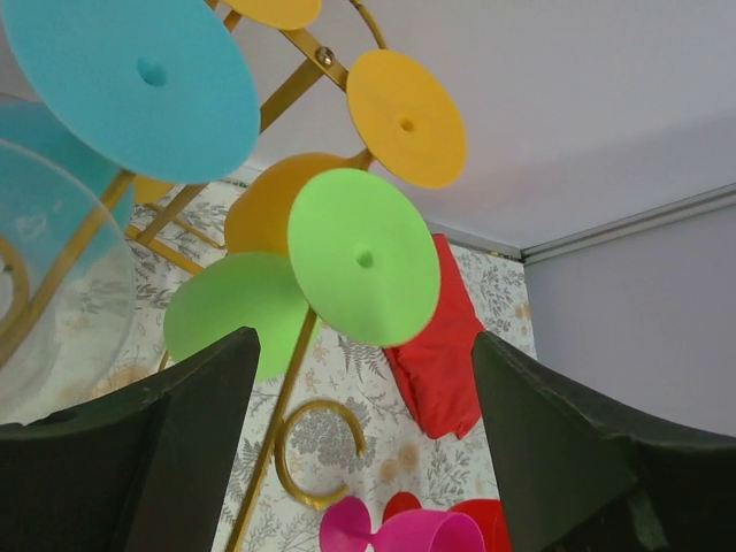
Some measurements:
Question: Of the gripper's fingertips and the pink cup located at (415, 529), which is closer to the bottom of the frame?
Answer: The pink cup located at (415, 529).

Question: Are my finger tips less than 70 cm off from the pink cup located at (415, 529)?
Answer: Yes.

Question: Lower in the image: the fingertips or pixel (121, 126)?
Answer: The fingertips.

